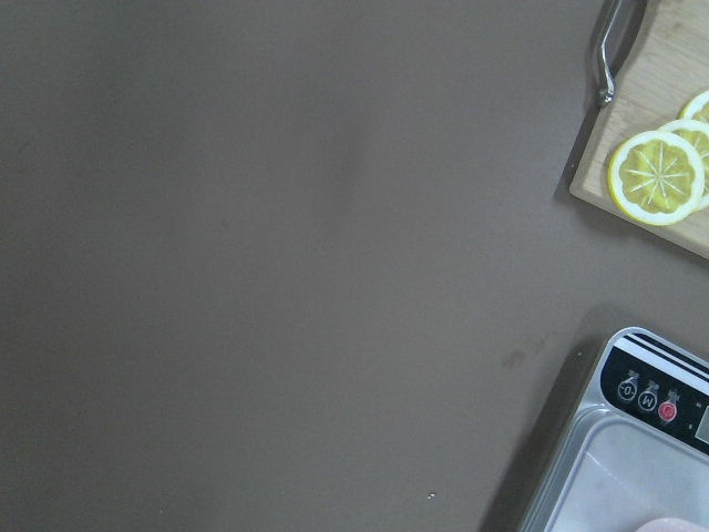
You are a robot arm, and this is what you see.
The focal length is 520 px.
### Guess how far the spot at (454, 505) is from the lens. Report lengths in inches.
approx. 12.6 in

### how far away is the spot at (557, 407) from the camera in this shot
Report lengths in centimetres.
approx. 33.0 cm

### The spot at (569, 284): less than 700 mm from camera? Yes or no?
yes

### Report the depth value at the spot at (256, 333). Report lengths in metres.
approx. 0.312 m

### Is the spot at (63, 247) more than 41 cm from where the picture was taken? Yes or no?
no

